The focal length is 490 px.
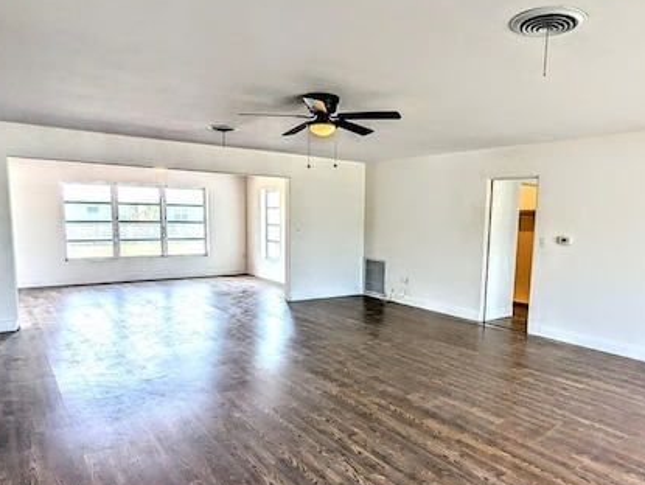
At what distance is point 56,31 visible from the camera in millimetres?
2938

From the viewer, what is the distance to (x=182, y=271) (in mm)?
11051

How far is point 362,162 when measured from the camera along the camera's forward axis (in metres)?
8.72

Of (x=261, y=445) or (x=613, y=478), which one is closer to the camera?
(x=613, y=478)

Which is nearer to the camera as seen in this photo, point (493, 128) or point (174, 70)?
point (174, 70)

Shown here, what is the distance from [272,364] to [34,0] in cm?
337

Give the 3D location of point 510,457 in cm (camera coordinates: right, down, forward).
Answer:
(119, 136, 286)

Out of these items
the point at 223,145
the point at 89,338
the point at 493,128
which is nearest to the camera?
the point at 493,128

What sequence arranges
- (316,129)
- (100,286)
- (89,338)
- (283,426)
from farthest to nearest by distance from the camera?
(100,286), (89,338), (316,129), (283,426)

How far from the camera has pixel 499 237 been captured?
22.2 ft

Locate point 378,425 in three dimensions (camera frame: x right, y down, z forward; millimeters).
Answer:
(407, 1316, 3386)

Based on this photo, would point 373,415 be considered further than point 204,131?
No

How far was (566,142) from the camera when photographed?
5.51 m

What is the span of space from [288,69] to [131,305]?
19.2ft

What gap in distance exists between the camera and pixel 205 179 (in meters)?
11.2

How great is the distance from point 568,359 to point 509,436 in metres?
2.14

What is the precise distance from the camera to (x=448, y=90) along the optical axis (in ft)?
12.1

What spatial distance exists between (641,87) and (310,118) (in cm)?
272

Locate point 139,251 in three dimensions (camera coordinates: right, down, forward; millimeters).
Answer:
(-3766, 220, 10724)

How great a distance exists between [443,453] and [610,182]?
3770 millimetres

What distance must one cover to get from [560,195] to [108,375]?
519 cm

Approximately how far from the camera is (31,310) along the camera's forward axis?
766cm

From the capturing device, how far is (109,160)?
6813 mm
